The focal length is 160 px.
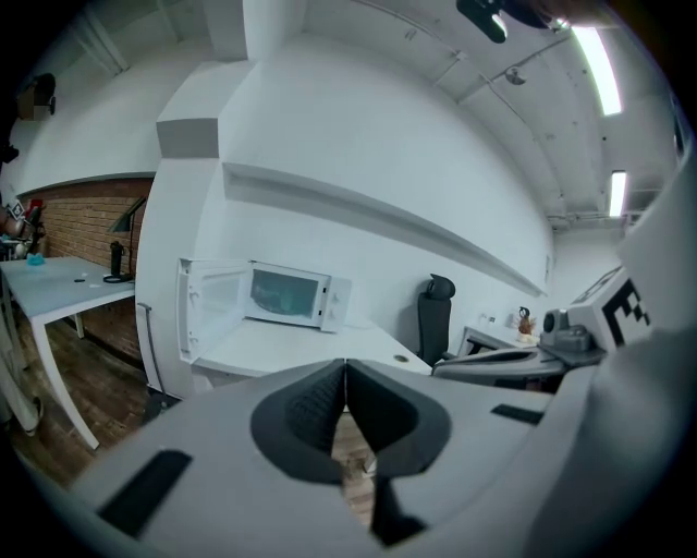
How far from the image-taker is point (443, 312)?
1.179 meters

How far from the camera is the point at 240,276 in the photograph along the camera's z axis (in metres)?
0.535

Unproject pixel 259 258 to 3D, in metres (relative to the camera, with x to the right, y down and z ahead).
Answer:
(-0.509, -0.116, 0.866)

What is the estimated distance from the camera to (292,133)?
681 mm

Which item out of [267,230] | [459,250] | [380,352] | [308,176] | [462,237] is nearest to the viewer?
[380,352]

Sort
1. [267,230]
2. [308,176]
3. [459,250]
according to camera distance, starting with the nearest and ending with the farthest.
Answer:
[308,176]
[267,230]
[459,250]

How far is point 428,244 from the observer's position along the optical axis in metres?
1.178

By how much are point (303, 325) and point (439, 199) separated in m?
1.150

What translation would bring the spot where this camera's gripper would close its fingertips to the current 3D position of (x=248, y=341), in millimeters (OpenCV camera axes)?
(-333, 150, 357)

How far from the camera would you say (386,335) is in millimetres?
838

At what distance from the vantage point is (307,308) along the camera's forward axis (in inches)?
27.85

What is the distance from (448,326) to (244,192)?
1720 millimetres

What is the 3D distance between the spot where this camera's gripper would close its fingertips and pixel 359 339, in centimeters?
64.5

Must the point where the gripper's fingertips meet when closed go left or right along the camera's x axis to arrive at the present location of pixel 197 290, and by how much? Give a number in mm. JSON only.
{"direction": "left", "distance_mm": 344}

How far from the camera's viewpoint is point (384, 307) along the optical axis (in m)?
1.127

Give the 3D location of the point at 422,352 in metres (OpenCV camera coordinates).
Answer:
(0.476, 0.481, 0.970)

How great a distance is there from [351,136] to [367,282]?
90.2cm

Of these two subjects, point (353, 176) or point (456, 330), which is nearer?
point (353, 176)

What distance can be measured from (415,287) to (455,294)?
49.3cm

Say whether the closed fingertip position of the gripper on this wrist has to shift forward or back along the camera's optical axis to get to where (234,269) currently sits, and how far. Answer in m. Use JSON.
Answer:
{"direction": "forward", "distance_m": 0.357}

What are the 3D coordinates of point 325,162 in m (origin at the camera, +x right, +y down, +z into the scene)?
(-0.126, -0.612, 0.754)

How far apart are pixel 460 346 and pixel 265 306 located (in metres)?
1.799

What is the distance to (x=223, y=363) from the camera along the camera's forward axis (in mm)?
329

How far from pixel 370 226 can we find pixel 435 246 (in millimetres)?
571

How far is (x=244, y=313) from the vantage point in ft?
2.006

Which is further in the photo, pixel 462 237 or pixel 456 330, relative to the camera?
pixel 456 330

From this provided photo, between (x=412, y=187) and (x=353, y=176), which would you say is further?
(x=412, y=187)
